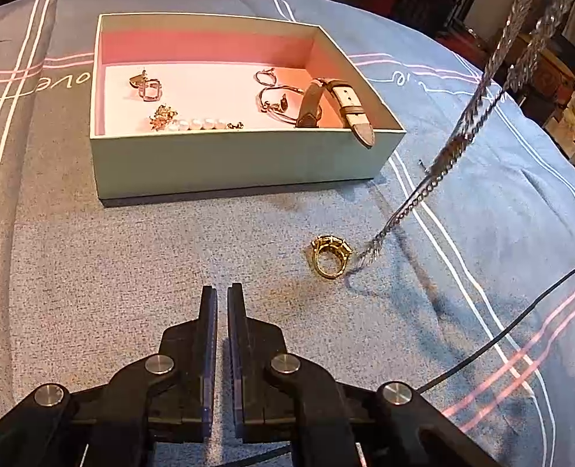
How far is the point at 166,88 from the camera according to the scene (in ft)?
0.836

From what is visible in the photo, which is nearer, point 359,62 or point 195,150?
point 195,150

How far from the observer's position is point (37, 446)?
4.7 centimetres

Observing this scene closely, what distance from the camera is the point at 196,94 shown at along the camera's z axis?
260 mm

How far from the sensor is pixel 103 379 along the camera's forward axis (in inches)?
5.20

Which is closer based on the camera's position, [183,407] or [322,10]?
[183,407]

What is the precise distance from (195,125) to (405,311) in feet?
0.603

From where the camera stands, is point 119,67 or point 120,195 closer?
point 120,195

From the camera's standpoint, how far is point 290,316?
18.1 cm

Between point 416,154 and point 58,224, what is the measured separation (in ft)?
0.939

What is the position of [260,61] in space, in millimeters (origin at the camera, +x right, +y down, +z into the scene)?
(-21, -161, 309)

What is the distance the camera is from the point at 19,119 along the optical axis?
0.675 feet

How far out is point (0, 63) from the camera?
23.1 centimetres

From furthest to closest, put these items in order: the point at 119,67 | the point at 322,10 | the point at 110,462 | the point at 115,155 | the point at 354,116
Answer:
the point at 322,10
the point at 119,67
the point at 354,116
the point at 115,155
the point at 110,462

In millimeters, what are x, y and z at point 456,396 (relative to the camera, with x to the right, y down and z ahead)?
(102, 94, 176)

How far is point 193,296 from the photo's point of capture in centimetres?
17.0

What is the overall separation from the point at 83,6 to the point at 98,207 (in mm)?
304

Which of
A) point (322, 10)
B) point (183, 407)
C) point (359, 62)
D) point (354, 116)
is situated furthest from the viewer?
point (322, 10)

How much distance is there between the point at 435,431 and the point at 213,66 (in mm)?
309

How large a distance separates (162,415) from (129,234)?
0.131m

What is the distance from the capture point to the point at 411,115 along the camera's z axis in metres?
0.340

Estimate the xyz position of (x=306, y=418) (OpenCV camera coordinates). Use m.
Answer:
(0.005, 0.037, 0.066)

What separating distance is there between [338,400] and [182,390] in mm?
35
